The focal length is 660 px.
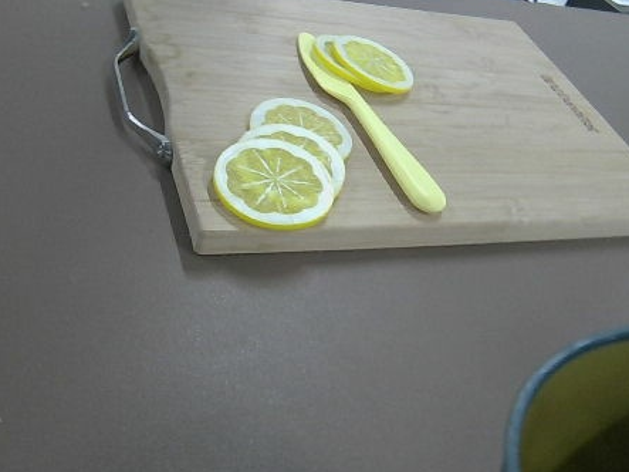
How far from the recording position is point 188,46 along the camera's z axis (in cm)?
40.0

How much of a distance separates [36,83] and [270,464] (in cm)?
24.6

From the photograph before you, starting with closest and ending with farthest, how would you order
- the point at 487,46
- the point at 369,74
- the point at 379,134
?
the point at 379,134 → the point at 369,74 → the point at 487,46

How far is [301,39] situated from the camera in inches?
17.29

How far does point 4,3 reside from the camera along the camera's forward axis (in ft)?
1.344

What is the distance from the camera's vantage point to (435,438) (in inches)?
10.68

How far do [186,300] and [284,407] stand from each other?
0.210 feet

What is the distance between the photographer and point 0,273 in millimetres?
271

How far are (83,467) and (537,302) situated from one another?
9.41 inches

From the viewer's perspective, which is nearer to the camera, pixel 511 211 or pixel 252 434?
pixel 252 434

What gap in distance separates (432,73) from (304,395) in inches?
10.94

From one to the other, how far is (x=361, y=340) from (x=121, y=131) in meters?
0.170

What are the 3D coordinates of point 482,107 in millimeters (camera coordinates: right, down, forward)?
(114, -87, 451)

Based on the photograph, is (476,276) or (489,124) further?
(489,124)

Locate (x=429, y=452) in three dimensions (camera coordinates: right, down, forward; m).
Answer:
(0.047, 0.089, 0.266)

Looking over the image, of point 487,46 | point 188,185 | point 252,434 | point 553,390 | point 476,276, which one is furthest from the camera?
point 487,46

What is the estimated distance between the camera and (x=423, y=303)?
32.6 centimetres

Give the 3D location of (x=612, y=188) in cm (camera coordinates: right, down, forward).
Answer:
(19.2, -3.1, 42.4)

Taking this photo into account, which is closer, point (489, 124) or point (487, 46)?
point (489, 124)

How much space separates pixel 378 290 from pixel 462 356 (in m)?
0.051

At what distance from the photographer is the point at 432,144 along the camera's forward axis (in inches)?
15.70

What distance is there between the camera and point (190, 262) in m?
0.303

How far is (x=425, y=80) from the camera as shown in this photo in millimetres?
454
